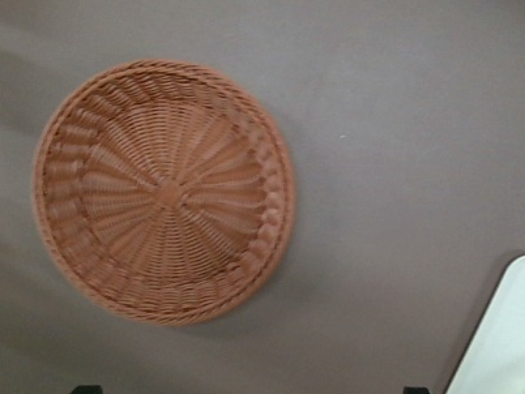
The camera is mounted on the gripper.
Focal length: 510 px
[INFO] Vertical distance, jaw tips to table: 45.2 centimetres
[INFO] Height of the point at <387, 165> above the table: 0.0 centimetres
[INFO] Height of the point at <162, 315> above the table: 5.0 centimetres
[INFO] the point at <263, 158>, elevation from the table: 2.9 centimetres
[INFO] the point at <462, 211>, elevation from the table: 0.0 centimetres
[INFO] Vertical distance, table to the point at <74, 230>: 2.7 centimetres
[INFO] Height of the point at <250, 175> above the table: 1.5 centimetres
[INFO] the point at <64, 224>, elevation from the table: 3.3 centimetres
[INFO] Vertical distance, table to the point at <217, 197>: 1.5 centimetres
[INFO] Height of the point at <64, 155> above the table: 3.5 centimetres
